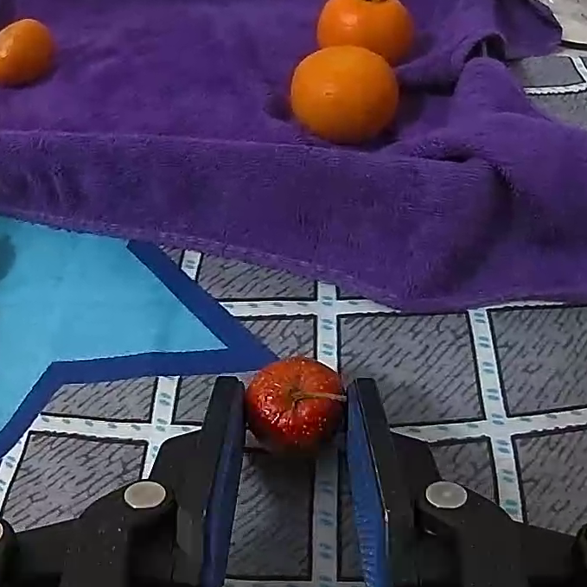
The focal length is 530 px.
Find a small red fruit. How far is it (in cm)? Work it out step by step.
Pixel: (294, 403)
Endpoints: (285, 450), (301, 357)
Size in the image = √((301 − 285)² + (450 − 357)²) = 94 px
Real size ≈ 2.1 cm
Depth = focal length × real size ÷ size in the image = 530 × 2.1 ÷ 94 = 11.8 cm
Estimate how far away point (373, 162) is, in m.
0.13
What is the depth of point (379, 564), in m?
0.07
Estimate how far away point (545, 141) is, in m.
0.13
